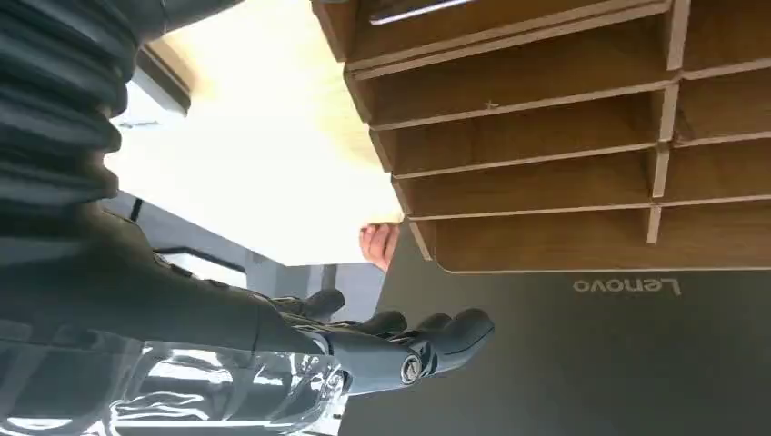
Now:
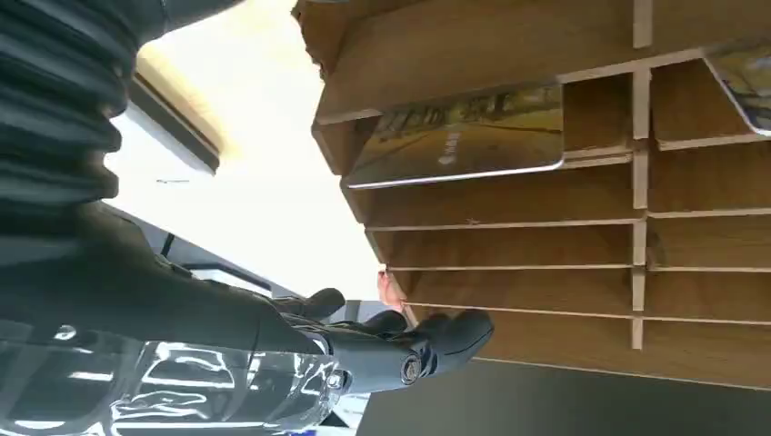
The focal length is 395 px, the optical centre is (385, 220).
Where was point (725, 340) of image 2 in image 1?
[738, 226]
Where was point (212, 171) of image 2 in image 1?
[183, 110]
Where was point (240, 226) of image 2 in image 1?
[214, 184]
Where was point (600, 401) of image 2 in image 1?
[600, 318]
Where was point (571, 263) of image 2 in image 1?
[592, 148]
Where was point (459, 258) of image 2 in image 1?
[471, 157]
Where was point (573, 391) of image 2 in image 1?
[572, 312]
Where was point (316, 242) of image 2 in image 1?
[296, 198]
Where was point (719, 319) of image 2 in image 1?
[740, 196]
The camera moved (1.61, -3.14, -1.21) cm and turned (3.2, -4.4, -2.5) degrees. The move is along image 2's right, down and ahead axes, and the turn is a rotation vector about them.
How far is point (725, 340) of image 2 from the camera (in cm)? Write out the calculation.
Match in image 1: (738, 226)
Lens distortion: small
With the camera's turn undone = (738, 226) rotated by (-3.2, 4.4, 2.5) degrees = (797, 267)
Parallax in y = 267 - 340 = -73 px
Pixels from centre = 267 - 220 = 47 px
Depth = (focal length * move down - pixels from centre * move ahead) / parallax = (395 * (-3.14) - 47 * (-1.21)) / (-73) = (-1240.3 - (-56.87)) / (-73) = -1183.43 / (-73) = 16.2 cm
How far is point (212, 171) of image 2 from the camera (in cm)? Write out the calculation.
Match in image 1: (183, 110)
Lens distortion: small
With the camera's turn undone = (183, 110) rotated by (-3.2, 4.4, 2.5) degrees = (227, 129)
Parallax in y = 129 - 171 = -42 px
Pixels from centre = 129 - 220 = -91 px
Depth = (focal length * move down - pixels from centre * move ahead) / parallax = (395 * (-3.14) - (-91) * (-1.21)) / (-42) = (-1240.3 - 110.11) / (-42) = -1350.41 / (-42) = 32.2 cm
